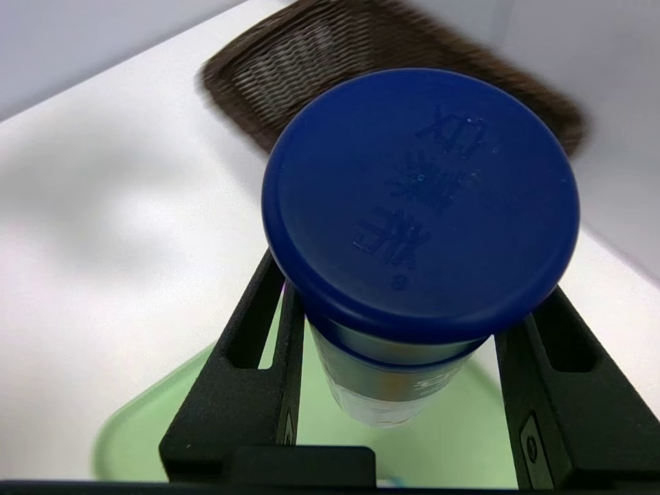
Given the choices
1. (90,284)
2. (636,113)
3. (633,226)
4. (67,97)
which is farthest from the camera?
(67,97)

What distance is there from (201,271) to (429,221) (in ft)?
1.219

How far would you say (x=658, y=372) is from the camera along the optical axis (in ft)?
1.063

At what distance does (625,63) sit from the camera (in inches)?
10.83

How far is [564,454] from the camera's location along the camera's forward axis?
6.8 cm

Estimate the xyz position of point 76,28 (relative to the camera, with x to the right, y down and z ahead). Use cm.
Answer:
(-30.4, -26.3, 55.0)

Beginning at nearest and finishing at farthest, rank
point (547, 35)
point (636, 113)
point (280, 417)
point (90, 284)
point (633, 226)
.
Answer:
point (280, 417) < point (636, 113) < point (547, 35) < point (633, 226) < point (90, 284)

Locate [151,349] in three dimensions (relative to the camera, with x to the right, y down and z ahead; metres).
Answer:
(-0.150, 0.086, 0.384)

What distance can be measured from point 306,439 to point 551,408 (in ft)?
0.936

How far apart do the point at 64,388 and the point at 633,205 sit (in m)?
0.479

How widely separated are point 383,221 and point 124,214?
0.448 m

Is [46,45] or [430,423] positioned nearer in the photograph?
[430,423]

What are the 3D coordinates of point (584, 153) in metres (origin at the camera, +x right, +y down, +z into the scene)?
(0.202, -0.075, 0.343)

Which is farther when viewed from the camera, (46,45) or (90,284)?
(46,45)

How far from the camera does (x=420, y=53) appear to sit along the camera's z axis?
1.325 feet

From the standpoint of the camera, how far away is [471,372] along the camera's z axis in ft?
1.102

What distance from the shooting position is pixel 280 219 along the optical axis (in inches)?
3.08

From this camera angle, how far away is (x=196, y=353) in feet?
1.239

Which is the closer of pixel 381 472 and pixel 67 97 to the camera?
pixel 381 472

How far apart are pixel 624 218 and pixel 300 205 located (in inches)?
14.28

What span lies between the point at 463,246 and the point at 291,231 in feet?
0.095

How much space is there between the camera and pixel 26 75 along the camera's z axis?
0.554 meters

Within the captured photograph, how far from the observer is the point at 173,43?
612mm
